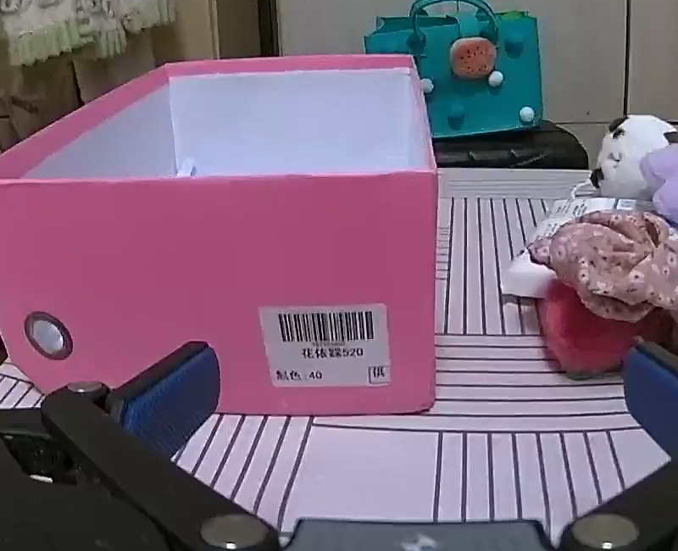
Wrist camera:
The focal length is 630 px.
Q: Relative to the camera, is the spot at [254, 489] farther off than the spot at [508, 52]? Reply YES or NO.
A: NO
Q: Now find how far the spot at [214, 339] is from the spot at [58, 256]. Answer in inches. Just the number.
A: 2.9
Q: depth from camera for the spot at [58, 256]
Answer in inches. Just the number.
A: 9.8
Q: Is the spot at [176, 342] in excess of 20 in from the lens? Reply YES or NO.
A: NO
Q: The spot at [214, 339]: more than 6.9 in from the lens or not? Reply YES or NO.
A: YES
